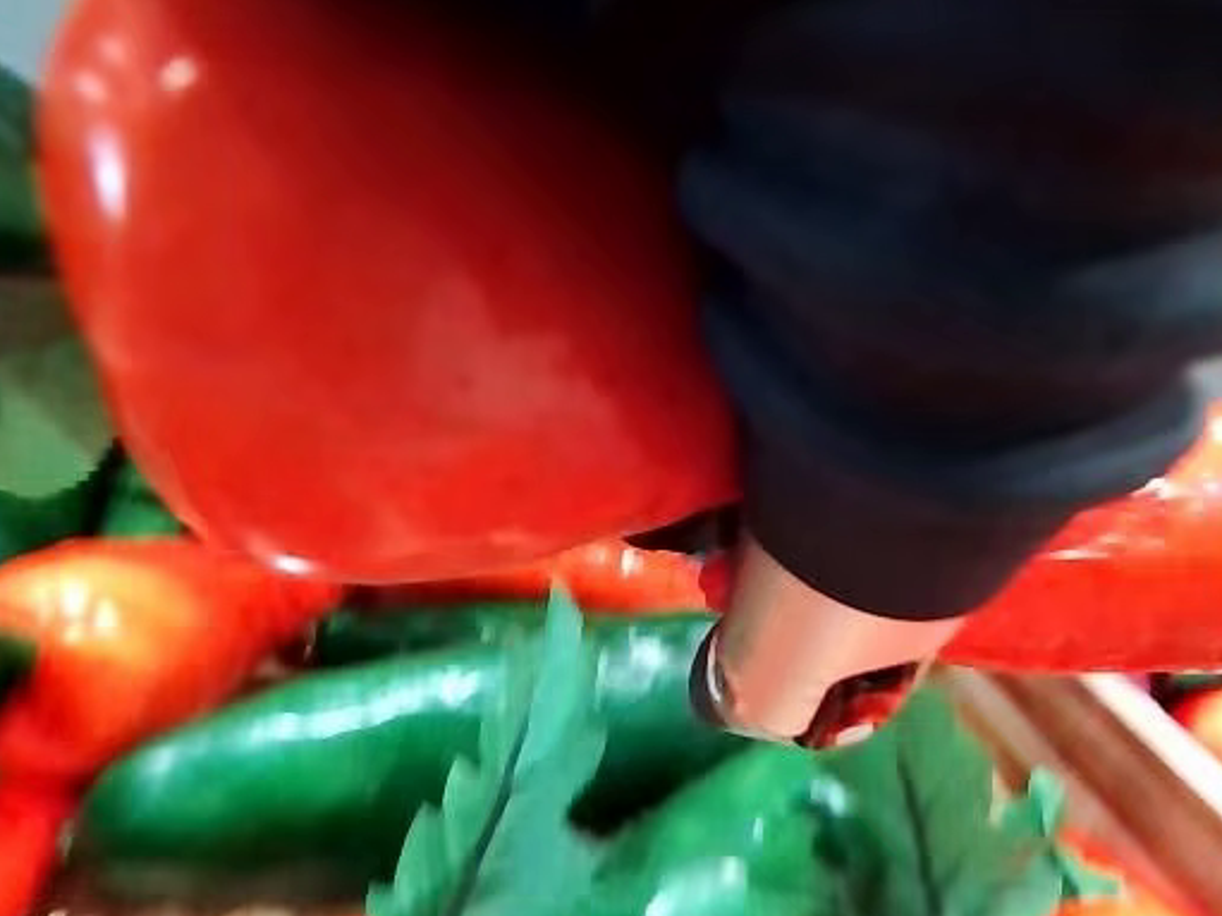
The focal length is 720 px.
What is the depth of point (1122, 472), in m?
0.07
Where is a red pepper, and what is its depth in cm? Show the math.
Pixel: (355, 273)
Edges: (78, 320), (646, 167)
Size in pixels = sqrt((646 - 78)**2 + (320 - 167)**2) = 588 px
True size ~ 5.2 cm
Distance from the camera = focal length * true size / size in pixels = 720 * 5.2 / 588 = 6.4 cm
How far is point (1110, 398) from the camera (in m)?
0.06
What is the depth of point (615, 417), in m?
0.07
